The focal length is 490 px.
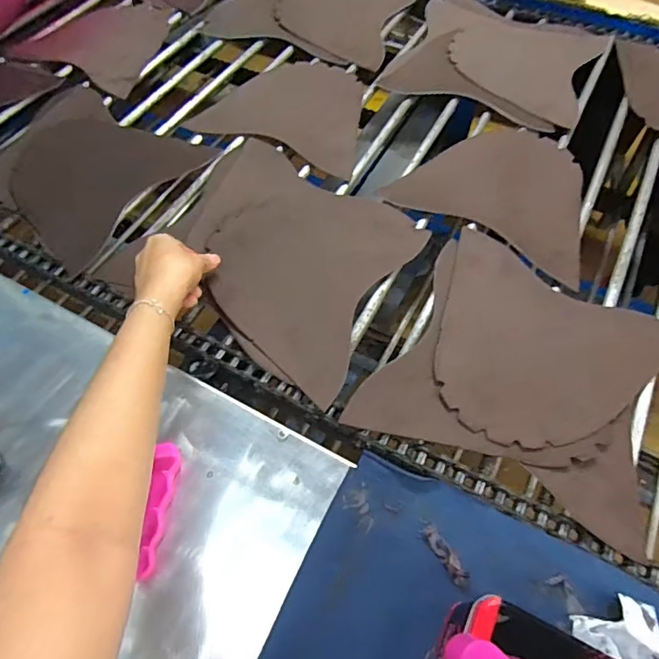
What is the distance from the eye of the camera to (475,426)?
476mm

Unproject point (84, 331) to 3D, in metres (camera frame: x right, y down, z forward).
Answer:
(-0.258, 0.002, 0.516)

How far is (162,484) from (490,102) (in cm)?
68.7

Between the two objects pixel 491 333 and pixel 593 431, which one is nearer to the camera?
pixel 593 431

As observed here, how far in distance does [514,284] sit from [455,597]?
0.333 m

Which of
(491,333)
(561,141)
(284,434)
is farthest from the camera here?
(561,141)

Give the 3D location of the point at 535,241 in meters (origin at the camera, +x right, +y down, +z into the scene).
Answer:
(0.250, -0.107, 0.604)

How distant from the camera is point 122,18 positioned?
85.9cm

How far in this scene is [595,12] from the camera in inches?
32.85

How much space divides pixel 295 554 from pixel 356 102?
2.032ft

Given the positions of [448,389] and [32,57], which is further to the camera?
[32,57]

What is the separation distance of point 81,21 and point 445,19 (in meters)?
0.630

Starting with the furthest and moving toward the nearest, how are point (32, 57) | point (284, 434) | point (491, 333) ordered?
point (32, 57), point (491, 333), point (284, 434)

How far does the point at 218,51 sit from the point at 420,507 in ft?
2.510

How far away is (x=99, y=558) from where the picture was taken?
27.5cm

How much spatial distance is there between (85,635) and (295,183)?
529 millimetres

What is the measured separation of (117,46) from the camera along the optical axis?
81.7 cm

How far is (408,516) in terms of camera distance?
416mm

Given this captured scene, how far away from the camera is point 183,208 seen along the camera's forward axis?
2.007ft

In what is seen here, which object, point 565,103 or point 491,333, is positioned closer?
point 491,333

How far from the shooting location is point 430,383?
49.9cm

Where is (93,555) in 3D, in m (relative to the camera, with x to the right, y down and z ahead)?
(-0.131, 0.126, 0.273)

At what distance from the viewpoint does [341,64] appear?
0.782 meters
